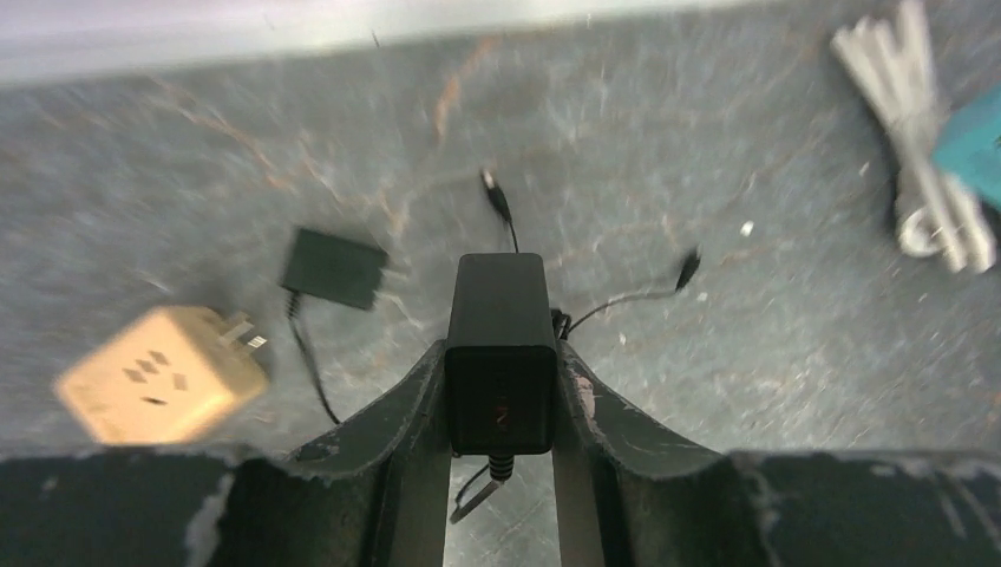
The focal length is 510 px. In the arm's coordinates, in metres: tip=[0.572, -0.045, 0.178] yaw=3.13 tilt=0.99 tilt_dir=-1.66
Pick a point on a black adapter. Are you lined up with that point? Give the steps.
Black adapter: pixel (498, 310)
Where the gripper would land if lowered vertically: (501, 348)
Error right in the image ≈ -0.003 m
Error up in the image ≈ 0.010 m
Image right, in the arm's axes = (cos(yaw), sin(yaw)) = (cos(3.13), sin(3.13)) = (-1.000, 0.012)
Image up, in the arm's axes = (-sin(yaw), cos(yaw)) = (-0.012, -1.000)
Move = error right × image right + error up × image up = -0.003 × (-1.000, 0.012) + 0.010 × (-0.012, -1.000) = (0.003, -0.010) m
Target = tip + move = (0.572, -0.045) + (0.003, -0.010) = (0.575, -0.055) m
Length of the move = √(0.003² + (-0.010)²) = 0.010 m
Lined up (within 0.02 m)? 0.010 < 0.02, so yes
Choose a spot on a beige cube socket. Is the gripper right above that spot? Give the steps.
Beige cube socket: pixel (159, 376)
Where the gripper would land if lowered vertically: (501, 348)
Error right in the image ≈ -0.146 m
Error up in the image ≈ -0.013 m
Image right, in the arm's axes = (cos(yaw), sin(yaw)) = (cos(3.13), sin(3.13)) = (-1.000, 0.012)
Image up, in the arm's axes = (-sin(yaw), cos(yaw)) = (-0.012, -1.000)
Move = error right × image right + error up × image up = -0.146 × (-1.000, 0.012) + (-0.013) × (-0.012, -1.000) = (0.146, 0.011) m
Target = tip + move = (0.572, -0.045) + (0.146, 0.011) = (0.718, -0.034) m
Length of the move = √(0.146² + 0.011²) = 0.146 m
Lined up (within 0.02 m)? 0.146 ≥ 0.02, so no
